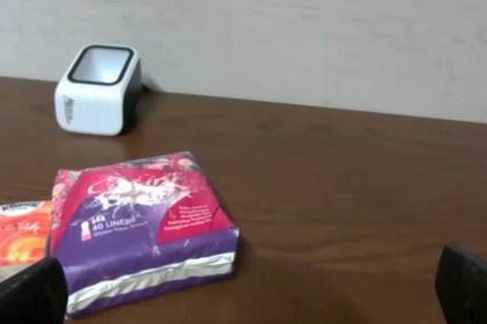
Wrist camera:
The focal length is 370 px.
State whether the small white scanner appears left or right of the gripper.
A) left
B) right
A

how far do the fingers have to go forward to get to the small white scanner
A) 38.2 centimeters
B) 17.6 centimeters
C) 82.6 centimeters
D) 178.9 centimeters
A

